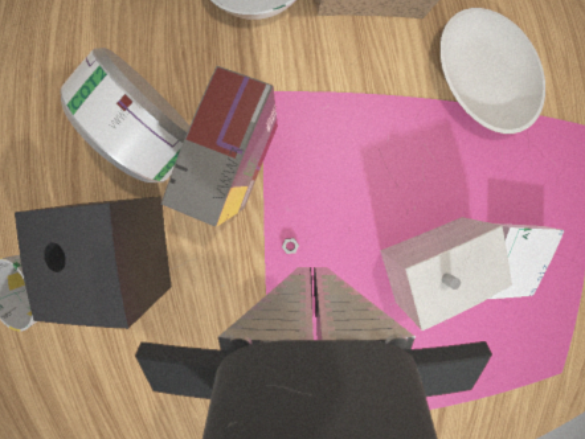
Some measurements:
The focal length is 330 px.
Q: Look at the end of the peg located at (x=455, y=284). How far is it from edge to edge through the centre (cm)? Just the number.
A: 0.7
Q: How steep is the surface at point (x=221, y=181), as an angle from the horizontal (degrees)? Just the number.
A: 1
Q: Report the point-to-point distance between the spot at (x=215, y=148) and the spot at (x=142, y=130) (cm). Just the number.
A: 4.7
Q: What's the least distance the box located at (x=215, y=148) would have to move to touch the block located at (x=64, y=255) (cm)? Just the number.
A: 3.6
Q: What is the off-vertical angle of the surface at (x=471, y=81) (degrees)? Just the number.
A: 90
